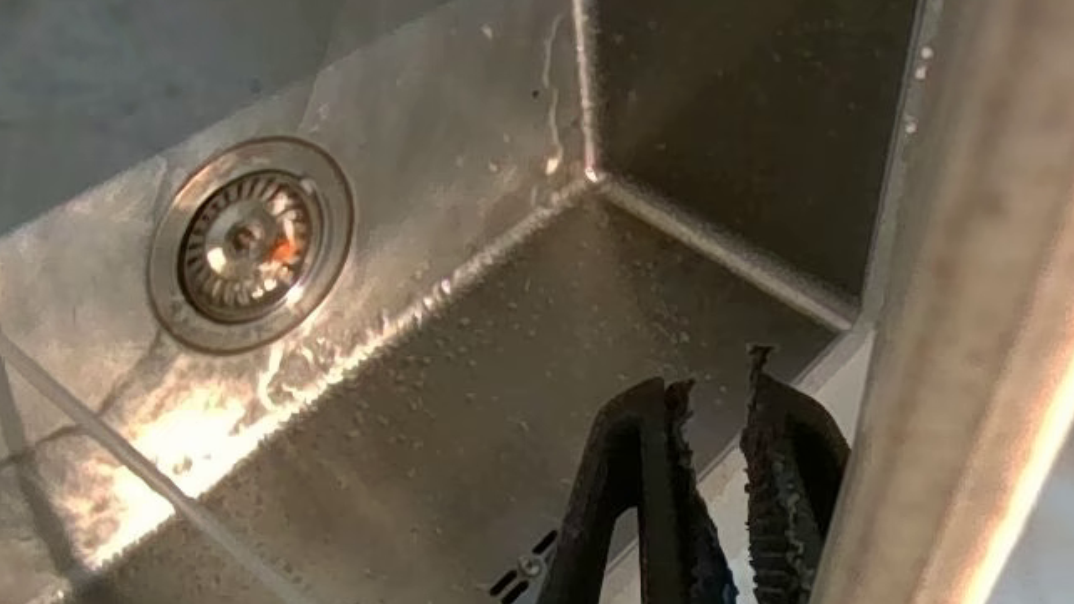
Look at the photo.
The depth of the sink drain is fifty-three centimetres.
The sink drain measures eleven centimetres across.
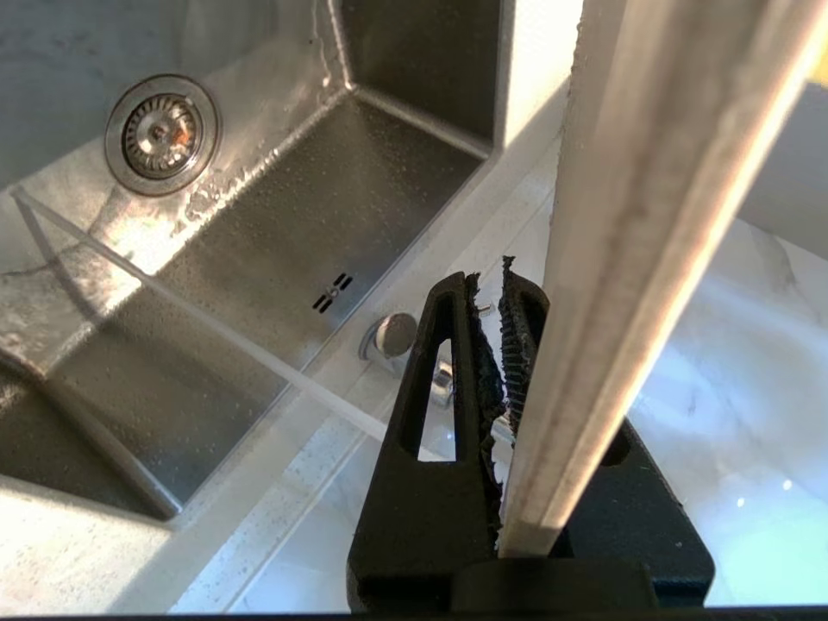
The depth of the basin is fifty-two centimetres.
The drain strainer @ (164, 123) measures eleven centimetres across.
